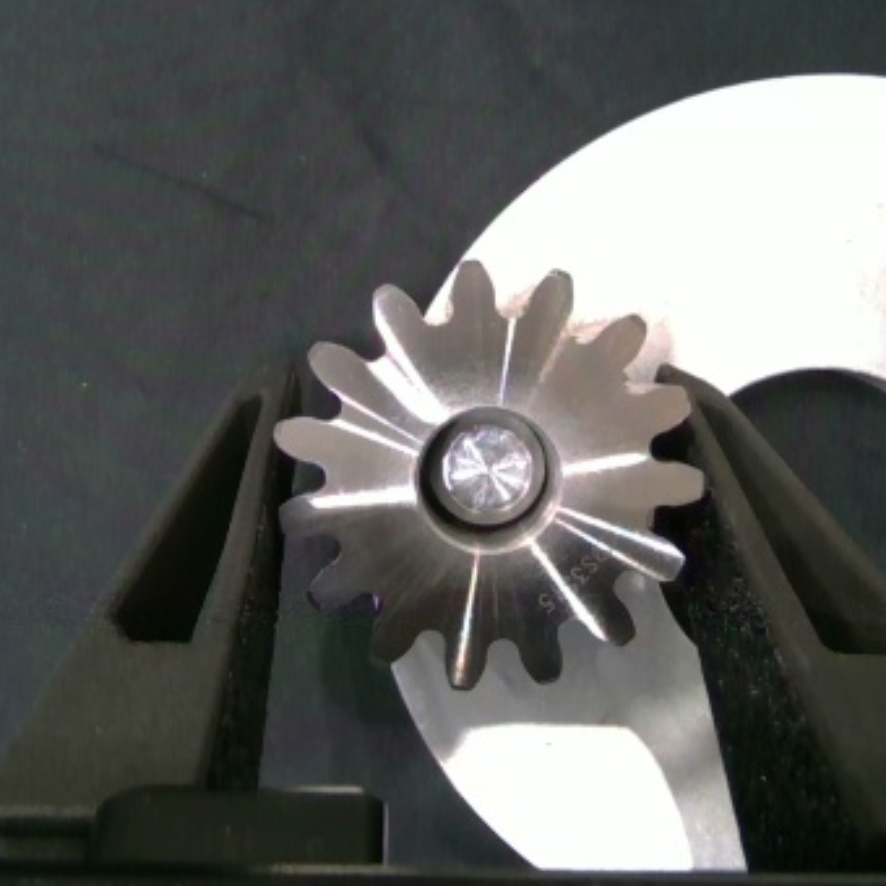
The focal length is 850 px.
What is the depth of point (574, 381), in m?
0.100
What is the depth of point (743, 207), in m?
0.128
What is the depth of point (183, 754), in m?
0.067
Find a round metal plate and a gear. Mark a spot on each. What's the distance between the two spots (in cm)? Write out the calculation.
Round metal plate: at (746, 222), depth ~ 12.8 cm
Gear: at (491, 496), depth ~ 9.9 cm
Difference across the image ~ 5.7 cm
Depth difference = 12.8 - 9.9 = 2.9 cm
Total distance = sqrt(difference across the image**2 + depth difference**2) = sqrt(5.7**2 + 2.9**2) = 6.4 cm
